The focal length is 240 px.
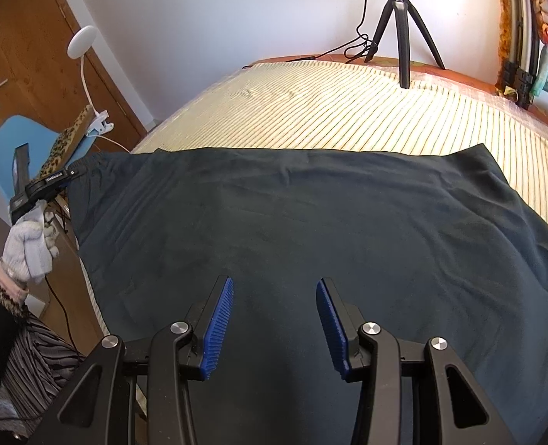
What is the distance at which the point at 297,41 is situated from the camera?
0.456m

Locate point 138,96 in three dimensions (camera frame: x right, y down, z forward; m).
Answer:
(-0.888, -0.828, 1.219)

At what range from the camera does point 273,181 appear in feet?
0.695

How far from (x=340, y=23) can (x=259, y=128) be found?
0.349 m

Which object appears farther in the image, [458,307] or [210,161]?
[210,161]

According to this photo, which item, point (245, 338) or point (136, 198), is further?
point (136, 198)

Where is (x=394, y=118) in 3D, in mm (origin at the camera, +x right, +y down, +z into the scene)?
(137, -117, 226)

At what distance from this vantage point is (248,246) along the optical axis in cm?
17.8

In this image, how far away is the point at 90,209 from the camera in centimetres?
30.0

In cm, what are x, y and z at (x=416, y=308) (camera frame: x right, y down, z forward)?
(8.4, 5.1, 11.5)

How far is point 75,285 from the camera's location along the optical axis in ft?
2.562

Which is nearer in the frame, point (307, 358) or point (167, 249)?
point (307, 358)

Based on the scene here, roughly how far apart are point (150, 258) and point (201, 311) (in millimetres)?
146

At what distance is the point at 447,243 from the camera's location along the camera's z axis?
12.7cm

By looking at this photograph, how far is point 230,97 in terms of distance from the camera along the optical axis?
0.397m

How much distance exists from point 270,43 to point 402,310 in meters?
0.661

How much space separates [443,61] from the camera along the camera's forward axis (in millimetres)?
281

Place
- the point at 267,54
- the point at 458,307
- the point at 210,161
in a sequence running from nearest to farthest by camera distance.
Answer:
the point at 458,307 < the point at 210,161 < the point at 267,54

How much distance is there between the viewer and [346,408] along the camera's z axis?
93 mm

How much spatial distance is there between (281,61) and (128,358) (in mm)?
601

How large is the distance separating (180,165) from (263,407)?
0.273 metres

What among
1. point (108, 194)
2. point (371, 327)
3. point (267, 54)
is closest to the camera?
point (371, 327)

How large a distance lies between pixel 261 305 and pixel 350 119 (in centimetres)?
22.0
